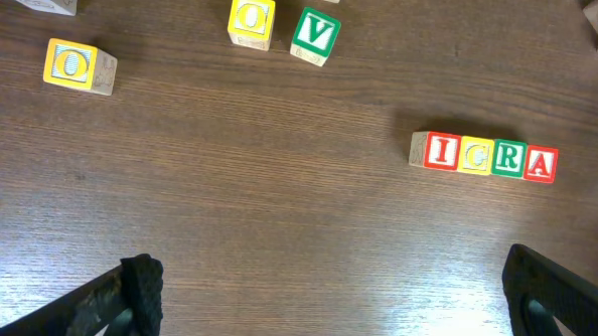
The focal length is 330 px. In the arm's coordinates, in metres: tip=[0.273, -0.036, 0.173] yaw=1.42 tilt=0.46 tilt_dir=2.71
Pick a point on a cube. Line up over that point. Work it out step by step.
Cube: pixel (540, 162)
Going straight down, the gripper lands at: (291, 192)
Offset right in the picture ≈ 0.211 m
Offset up in the picture ≈ 0.027 m
Picture right, in the arm's axes = (cos(yaw), sin(yaw)) = (cos(1.42), sin(1.42)) = (0.150, 0.989)
Picture up, in the arm's axes = (-sin(yaw), cos(yaw)) = (-0.989, 0.150)
Move = offset right × picture right + offset up × picture up = 0.211 × (0.150, 0.989) + 0.027 × (-0.989, 0.150) = (0.005, 0.213) m
New position = tip + move = (0.273, -0.036) + (0.005, 0.213) = (0.278, 0.177) m
Distance to move = √(0.005² + 0.213²) = 0.213 m
Already lined up (within 0.02 m)? 0.213 ≥ 0.02, so no
